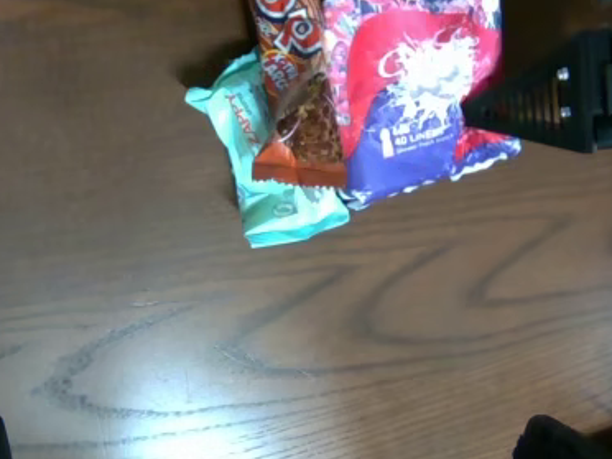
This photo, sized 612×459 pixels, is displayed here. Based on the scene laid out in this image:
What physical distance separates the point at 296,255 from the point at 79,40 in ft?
0.63

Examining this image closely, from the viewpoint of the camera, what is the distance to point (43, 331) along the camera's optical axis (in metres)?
0.31

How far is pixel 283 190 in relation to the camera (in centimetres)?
31.8

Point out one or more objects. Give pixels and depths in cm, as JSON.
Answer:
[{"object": "bag", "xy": [420, 73], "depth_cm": 32.1}]

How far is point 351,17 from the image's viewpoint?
31.1cm

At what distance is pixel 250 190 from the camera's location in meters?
0.32

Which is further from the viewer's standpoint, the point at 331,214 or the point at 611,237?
the point at 611,237

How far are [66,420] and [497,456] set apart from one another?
0.34 meters

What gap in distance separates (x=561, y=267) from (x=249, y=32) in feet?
1.01

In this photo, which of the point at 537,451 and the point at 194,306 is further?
the point at 194,306

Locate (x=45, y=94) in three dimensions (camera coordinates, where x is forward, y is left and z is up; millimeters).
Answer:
(308, 155, 80)

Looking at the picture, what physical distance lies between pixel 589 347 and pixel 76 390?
409 mm

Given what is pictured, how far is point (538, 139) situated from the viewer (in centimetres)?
32.6

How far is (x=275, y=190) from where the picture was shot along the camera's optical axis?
318 mm

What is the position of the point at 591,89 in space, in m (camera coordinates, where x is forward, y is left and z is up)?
(0.305, -0.153, 0.075)

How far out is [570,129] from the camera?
0.31m

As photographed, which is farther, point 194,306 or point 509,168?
point 509,168

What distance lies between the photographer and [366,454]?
398mm
